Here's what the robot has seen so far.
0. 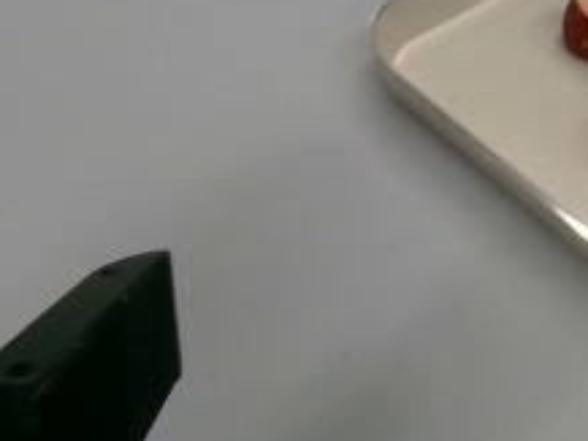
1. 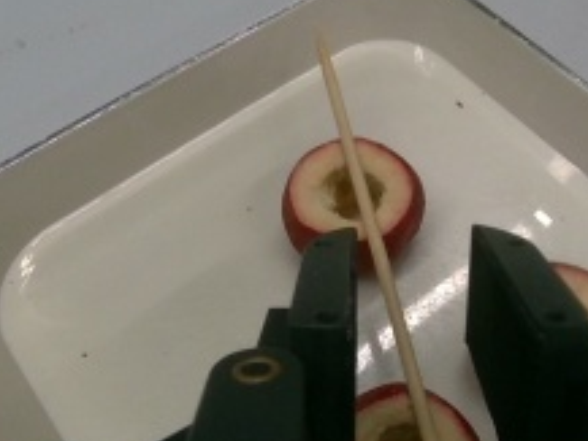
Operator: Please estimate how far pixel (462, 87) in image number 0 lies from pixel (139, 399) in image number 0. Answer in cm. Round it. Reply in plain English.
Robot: Pixel (462, 87) in image number 0 and pixel (139, 399) in image number 0 are 17 centimeters apart.
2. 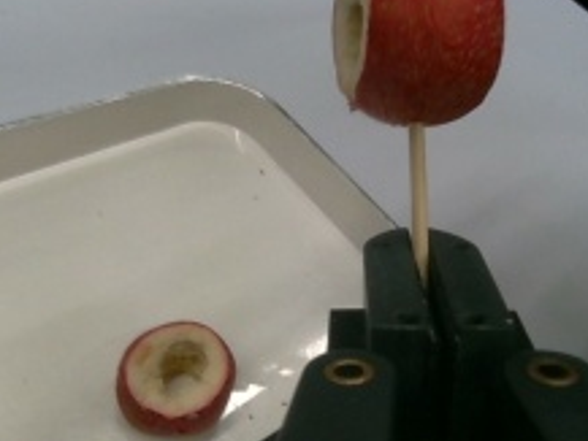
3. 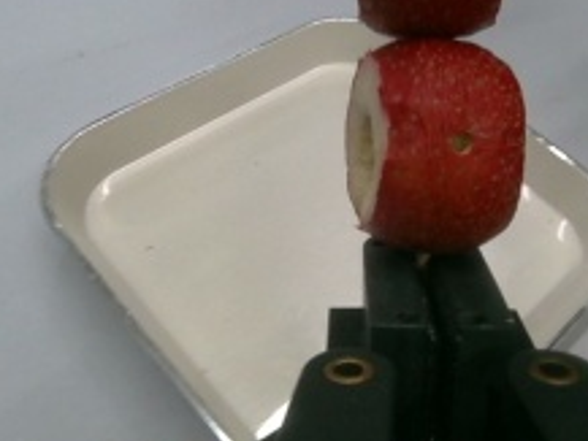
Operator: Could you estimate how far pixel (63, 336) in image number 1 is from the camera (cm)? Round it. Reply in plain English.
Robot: Seen from the camera, pixel (63, 336) in image number 1 lies at a depth of 13 centimeters.
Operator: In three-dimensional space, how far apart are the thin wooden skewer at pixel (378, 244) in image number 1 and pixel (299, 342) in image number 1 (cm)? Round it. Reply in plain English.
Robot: In the real scene, the thin wooden skewer at pixel (378, 244) in image number 1 and pixel (299, 342) in image number 1 are separated by 5 centimeters, point to point.
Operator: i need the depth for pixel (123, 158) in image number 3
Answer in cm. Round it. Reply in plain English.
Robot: The distance between the lens and pixel (123, 158) in image number 3 is 21 centimeters.
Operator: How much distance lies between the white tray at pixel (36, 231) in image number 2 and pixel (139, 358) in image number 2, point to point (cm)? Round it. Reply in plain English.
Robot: As the crow flies, the white tray at pixel (36, 231) in image number 2 to pixel (139, 358) in image number 2 is 7 centimeters.
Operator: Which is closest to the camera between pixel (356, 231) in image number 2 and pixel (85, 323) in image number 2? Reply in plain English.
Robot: Of pixel (85, 323) in image number 2 and pixel (356, 231) in image number 2, the one nearer the lens is pixel (85, 323) in image number 2.
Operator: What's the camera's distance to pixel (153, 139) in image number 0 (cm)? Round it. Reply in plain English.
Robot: Pixel (153, 139) in image number 0 has a depth from the camera of 21 centimeters.
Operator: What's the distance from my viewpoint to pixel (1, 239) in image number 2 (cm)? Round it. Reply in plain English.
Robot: From where the picture was taken, pixel (1, 239) in image number 2 is about 20 centimeters away.
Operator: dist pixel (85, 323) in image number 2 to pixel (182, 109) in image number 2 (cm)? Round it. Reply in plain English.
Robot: From pixel (85, 323) in image number 2 to pixel (182, 109) in image number 2 it is 10 centimeters.
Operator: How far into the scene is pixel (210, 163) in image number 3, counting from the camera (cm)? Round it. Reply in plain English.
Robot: Pixel (210, 163) in image number 3 sits 21 centimeters from the camera.
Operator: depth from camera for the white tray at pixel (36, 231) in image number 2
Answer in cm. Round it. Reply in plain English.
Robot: Measured from the camera, the white tray at pixel (36, 231) in image number 2 is 20 centimeters away.
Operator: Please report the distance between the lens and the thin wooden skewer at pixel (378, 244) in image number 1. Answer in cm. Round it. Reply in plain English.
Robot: Relative to the camera, the thin wooden skewer at pixel (378, 244) in image number 1 sits at a depth of 12 centimeters.
